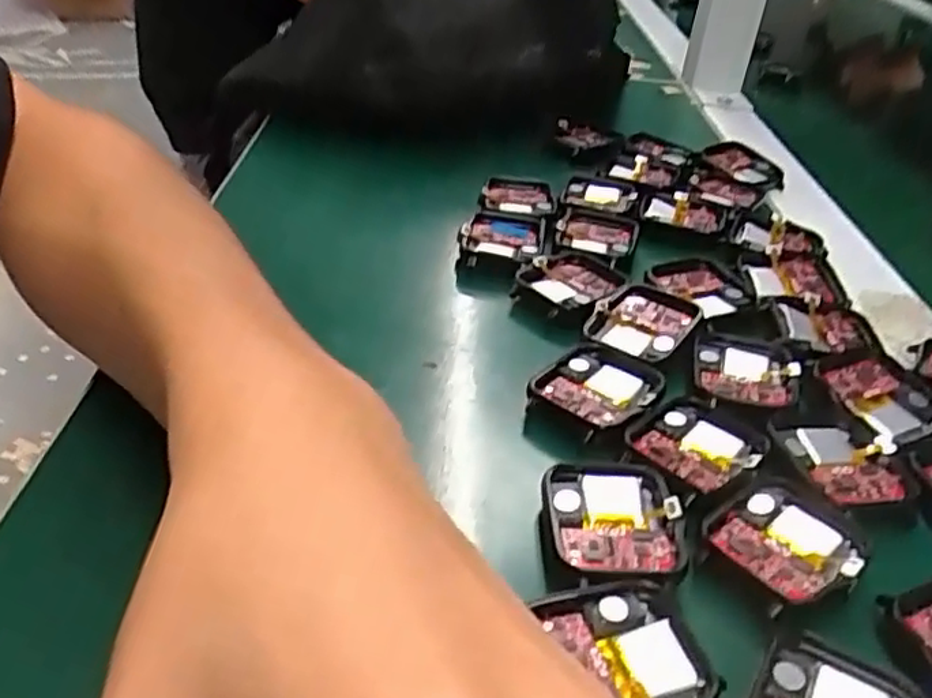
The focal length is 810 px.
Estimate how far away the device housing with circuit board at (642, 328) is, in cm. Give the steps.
Edge pixels: (596, 304), (685, 339)
True size ≈ 3.7 cm
Size in the image = √((685 - 596)² + (339 - 304)²) = 96 px
Depth = focal length · true size / size in the image = 810 · 3.7 / 96 = 31.2 cm
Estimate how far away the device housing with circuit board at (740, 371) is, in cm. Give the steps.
Edge pixels: (693, 362), (799, 381)
True size ≈ 3.9 cm
Size in the image = √((799 - 693)² + (381 - 362)²) = 108 px
Depth = focal length · true size / size in the image = 810 · 3.9 / 108 = 29.2 cm
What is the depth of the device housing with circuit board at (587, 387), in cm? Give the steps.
Edge pixels: (527, 407), (664, 377)
True size ≈ 4.9 cm
Size in the image = √((664 - 527)² + (407 - 377)²) = 140 px
Depth = focal length · true size / size in the image = 810 · 4.9 / 140 = 28.4 cm
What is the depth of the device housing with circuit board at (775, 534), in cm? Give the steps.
Edge pixels: (736, 495), (853, 584)
True size ≈ 4.1 cm
Size in the image = √((853 - 736)² + (584 - 495)²) = 147 px
Depth = focal length · true size / size in the image = 810 · 4.1 / 147 = 22.6 cm
